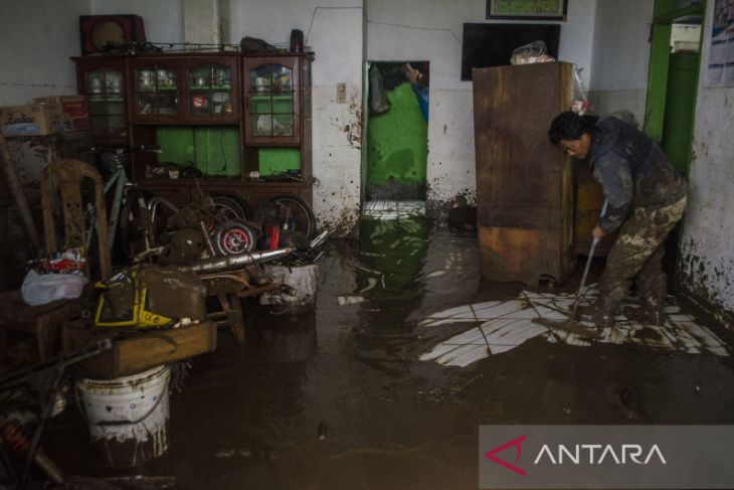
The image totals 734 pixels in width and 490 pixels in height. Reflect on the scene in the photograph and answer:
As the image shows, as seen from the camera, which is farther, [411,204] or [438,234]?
[411,204]

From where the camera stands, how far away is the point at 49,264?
3332 millimetres

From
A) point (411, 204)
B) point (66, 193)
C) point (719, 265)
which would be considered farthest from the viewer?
point (411, 204)

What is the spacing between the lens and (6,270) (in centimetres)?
492

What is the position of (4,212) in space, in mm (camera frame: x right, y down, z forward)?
(-3014, -268, 4910)

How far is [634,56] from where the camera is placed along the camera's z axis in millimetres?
6410

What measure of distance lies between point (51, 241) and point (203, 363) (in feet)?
3.80

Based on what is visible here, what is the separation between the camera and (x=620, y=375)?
359cm

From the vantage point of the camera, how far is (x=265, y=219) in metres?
6.17

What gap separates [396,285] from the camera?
216 inches

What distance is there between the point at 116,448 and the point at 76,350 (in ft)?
1.60

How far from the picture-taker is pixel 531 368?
12.1 ft

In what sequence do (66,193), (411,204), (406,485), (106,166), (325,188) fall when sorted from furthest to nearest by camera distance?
(411,204), (325,188), (106,166), (66,193), (406,485)

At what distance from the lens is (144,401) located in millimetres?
2637

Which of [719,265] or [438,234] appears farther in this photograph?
[438,234]

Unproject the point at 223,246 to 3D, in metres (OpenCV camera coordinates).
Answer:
(-1.19, 0.01, 4.91)

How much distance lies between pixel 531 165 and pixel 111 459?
3.83 meters

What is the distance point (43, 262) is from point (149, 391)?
1228mm

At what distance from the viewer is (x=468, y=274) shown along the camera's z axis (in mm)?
5801

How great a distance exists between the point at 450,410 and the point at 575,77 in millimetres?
3400

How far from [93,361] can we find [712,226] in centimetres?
428

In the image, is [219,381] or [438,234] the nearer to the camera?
[219,381]

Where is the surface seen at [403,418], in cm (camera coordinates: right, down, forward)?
(19, 91, 311)
